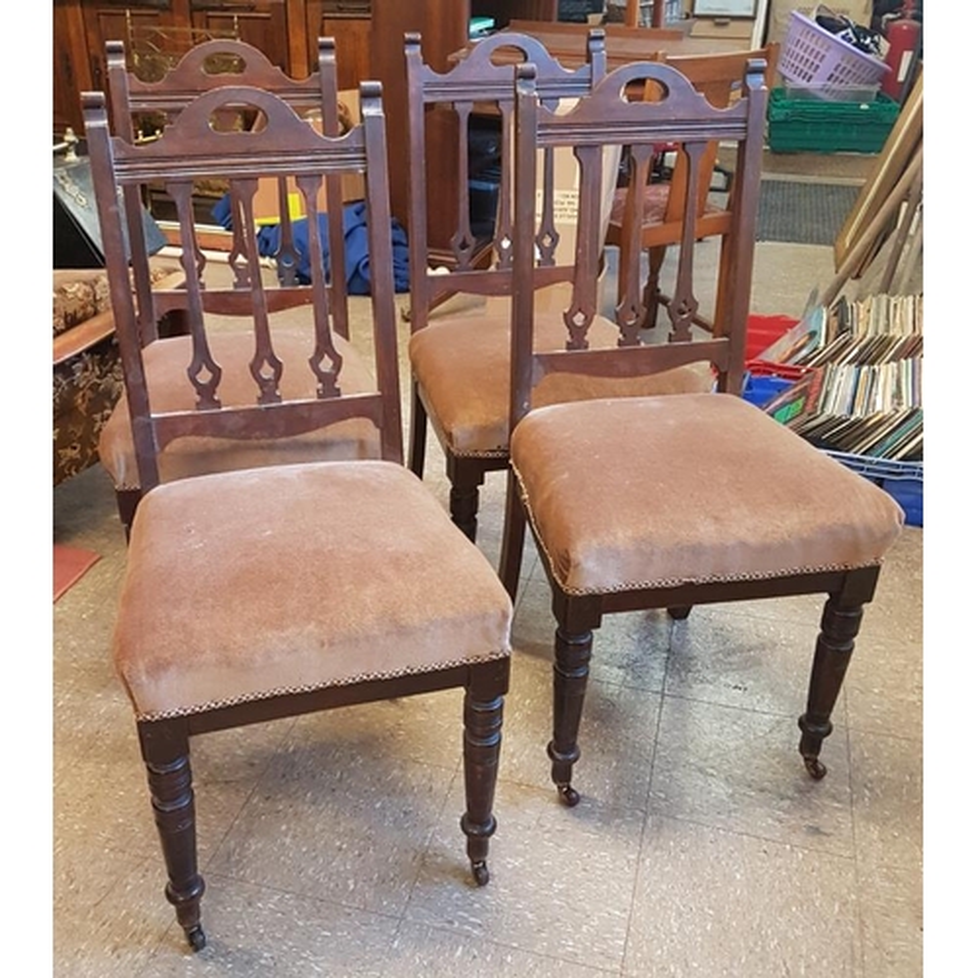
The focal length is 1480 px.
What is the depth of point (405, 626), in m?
2.03
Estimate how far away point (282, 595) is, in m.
2.02
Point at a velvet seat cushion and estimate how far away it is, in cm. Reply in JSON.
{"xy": [298, 587], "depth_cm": 203.3}
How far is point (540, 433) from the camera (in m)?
2.32
